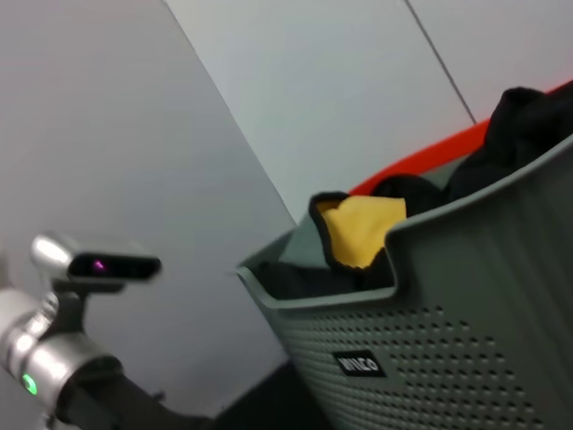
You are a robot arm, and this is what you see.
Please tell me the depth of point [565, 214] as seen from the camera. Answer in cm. About 26.7cm
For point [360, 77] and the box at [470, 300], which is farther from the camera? Point [360, 77]
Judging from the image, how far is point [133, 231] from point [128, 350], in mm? About 165mm
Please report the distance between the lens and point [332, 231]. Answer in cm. About 49.9cm
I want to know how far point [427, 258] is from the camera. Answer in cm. About 30.3cm
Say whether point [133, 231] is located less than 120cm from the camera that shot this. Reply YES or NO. YES
